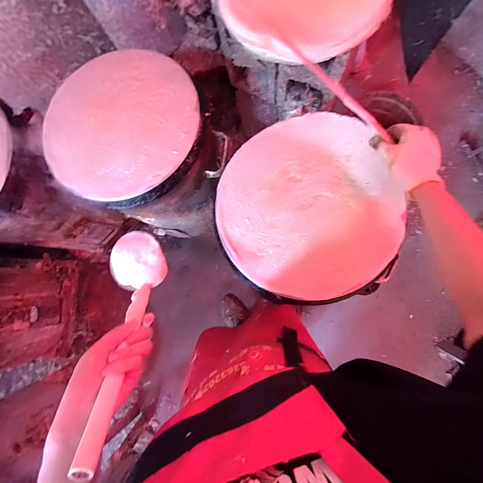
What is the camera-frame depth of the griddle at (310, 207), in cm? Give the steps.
Opposite edges: (310, 112), (310, 305)
Actual span across the line of sight ≈ 38.2 cm
Span in pixels = 305 − 112 = 193 px
Focal length ≈ 270 px
Distance from the camera = focal length × actual span ÷ span in pixels = 270 × 38.2 ÷ 193 = 53.4 cm
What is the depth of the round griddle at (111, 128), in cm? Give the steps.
Opposite edges: (121, 49), (121, 209)
Actual span across the line of sight ≈ 36.4 cm
Span in pixels = 209 − 49 = 160 px
Distance from the camera = focal length × actual span ÷ span in pixels = 270 × 36.4 ÷ 160 = 61.4 cm
